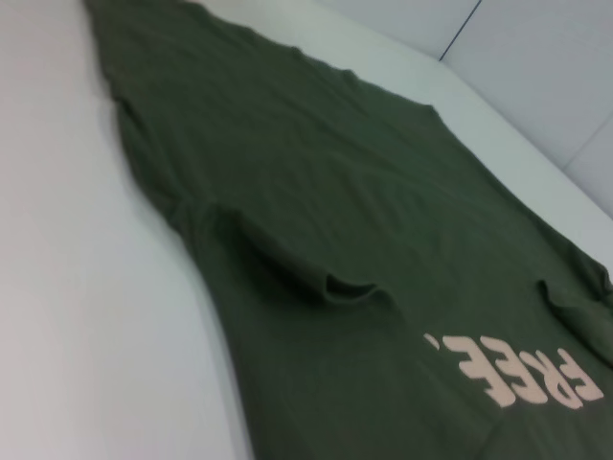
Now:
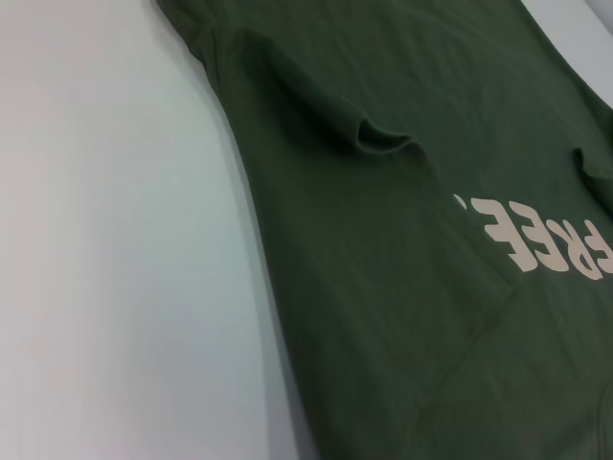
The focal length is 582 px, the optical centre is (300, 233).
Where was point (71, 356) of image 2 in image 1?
out of view
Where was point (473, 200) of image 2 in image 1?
[445, 339]
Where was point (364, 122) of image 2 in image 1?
[330, 276]
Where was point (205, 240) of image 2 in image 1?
[184, 402]
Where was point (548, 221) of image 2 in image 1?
[521, 353]
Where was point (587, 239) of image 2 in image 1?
[562, 367]
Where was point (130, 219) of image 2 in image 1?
[111, 389]
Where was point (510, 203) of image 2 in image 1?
[482, 338]
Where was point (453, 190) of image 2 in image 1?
[424, 330]
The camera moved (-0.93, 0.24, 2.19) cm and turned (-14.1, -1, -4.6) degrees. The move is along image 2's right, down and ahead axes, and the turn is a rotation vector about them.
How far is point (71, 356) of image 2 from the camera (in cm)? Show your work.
In image 1: out of view, so can't triangulate
Depth by eye ≈ 18.3 cm
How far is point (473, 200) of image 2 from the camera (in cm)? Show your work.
In image 1: (445, 339)
Lens distortion: small
With the camera's turn undone = (445, 339) rotated by (14.1, 1, 4.6) degrees = (450, 206)
Disparity in x = 450 − 473 = -23 px
Pixels from centre = 450 − 300 = 150 px
Depth = (focal length × move right − pixels from centre × move ahead) ÷ disparity = (582 × (-0.93) − 150 × 2.19) ÷ (-23) = (-541.26 − 328.5) ÷ (-23) = -869.76 ÷ (-23) = 37.8 cm
